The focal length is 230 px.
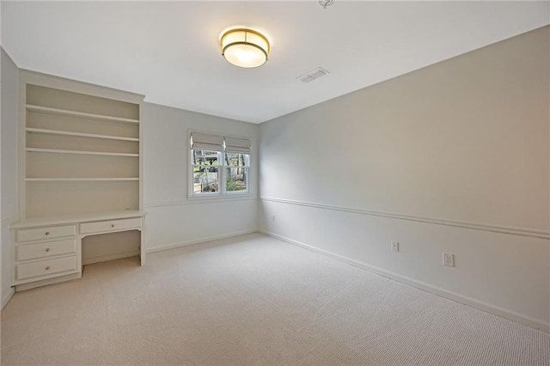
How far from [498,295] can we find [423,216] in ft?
2.95

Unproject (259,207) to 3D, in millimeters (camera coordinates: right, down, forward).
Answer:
(-357, 549, 5137)

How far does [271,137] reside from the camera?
4.75 m

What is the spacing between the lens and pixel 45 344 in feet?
5.63

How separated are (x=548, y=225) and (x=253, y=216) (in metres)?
4.23

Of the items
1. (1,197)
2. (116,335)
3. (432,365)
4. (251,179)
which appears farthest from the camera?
(251,179)

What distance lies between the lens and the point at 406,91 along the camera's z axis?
2709 mm

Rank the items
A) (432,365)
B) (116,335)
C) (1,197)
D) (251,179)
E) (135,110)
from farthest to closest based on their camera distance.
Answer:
(251,179) → (135,110) → (1,197) → (116,335) → (432,365)

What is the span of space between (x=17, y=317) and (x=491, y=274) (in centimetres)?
431

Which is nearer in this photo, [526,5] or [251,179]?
[526,5]

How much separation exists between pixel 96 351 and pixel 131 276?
1357 millimetres

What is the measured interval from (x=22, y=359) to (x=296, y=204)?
3479 mm

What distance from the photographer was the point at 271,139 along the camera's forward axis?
4.77 metres

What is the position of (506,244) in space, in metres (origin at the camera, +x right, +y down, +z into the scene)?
(2.09, 0.55, 2.06)

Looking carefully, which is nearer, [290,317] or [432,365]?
[432,365]

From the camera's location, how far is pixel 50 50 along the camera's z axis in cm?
222

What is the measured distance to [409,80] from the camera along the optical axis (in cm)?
267

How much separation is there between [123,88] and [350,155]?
10.9ft

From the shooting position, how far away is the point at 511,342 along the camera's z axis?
1.76 metres

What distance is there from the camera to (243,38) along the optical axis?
191 cm

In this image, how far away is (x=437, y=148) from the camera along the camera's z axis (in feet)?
8.09

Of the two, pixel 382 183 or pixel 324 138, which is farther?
pixel 324 138

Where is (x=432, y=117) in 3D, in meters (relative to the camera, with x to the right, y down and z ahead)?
(1.72, -0.72, 2.50)
